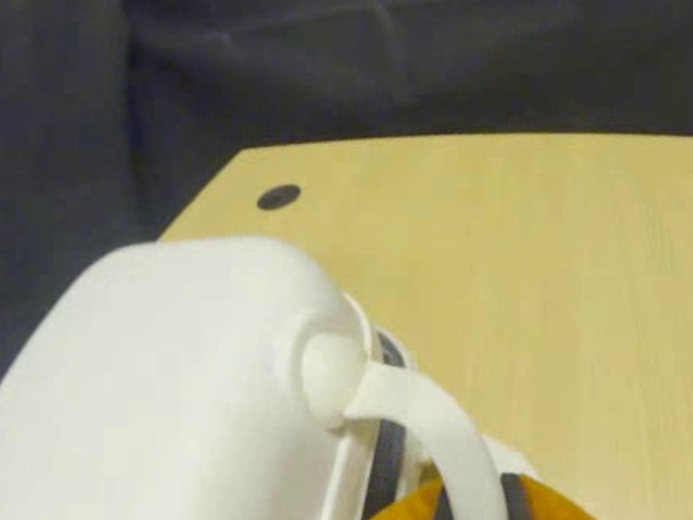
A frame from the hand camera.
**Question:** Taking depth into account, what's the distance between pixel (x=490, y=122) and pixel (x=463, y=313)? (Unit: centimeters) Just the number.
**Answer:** 63.2

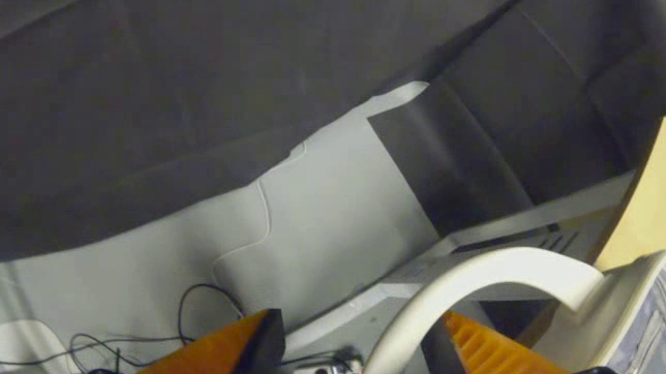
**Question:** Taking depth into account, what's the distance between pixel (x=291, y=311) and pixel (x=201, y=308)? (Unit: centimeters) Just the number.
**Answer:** 25.1

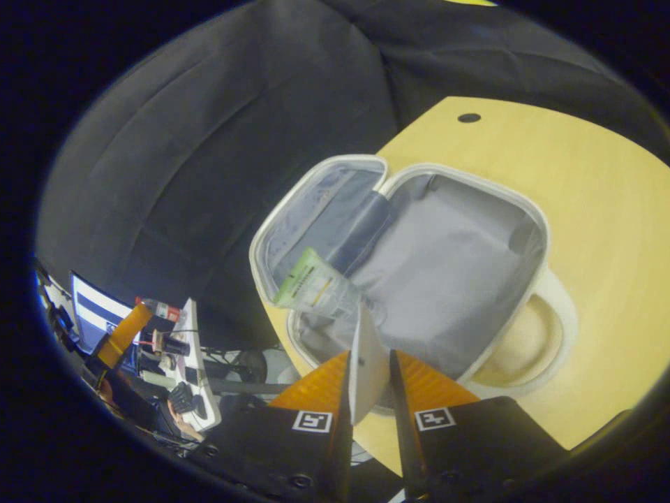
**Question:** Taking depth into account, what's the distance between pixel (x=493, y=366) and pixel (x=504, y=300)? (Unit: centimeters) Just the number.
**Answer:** 8.0

